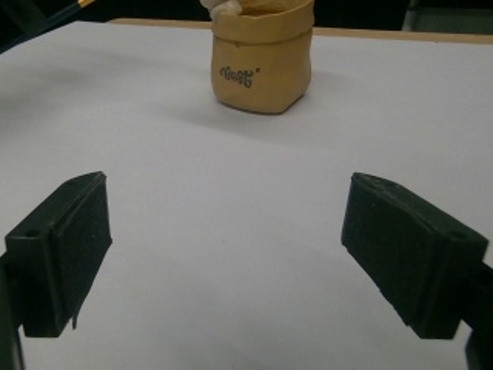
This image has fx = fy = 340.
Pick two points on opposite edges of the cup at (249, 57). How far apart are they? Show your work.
Physical size ≈ 7.5 cm
Endpoints: (213, 57), (308, 57)
Size in pixels = 308 - 213 = 95 px
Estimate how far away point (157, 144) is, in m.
0.268
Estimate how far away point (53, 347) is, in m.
0.150
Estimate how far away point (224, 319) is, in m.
0.148
